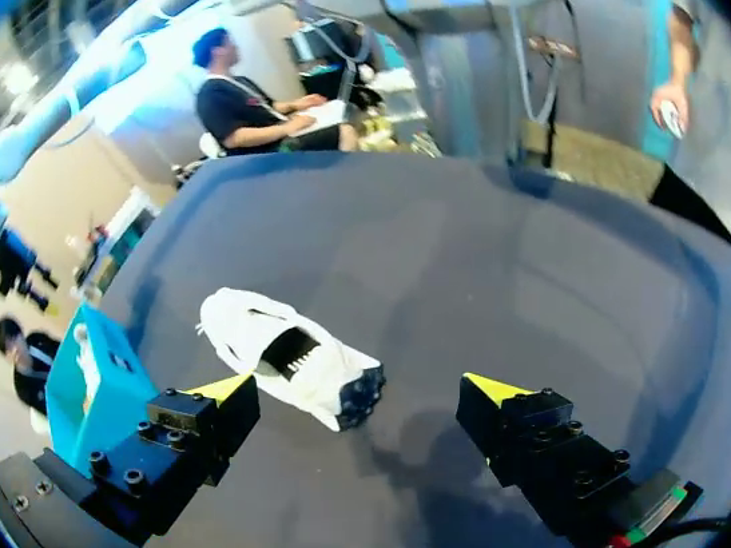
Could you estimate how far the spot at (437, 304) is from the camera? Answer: 0.341 meters
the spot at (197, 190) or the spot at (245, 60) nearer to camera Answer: The spot at (197, 190)
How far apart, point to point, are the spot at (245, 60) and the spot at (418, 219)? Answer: 2.389 meters
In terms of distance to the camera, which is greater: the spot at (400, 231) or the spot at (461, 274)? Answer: The spot at (400, 231)
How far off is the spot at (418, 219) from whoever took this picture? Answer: 0.426 meters
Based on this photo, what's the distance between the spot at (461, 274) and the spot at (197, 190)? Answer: 0.858 meters
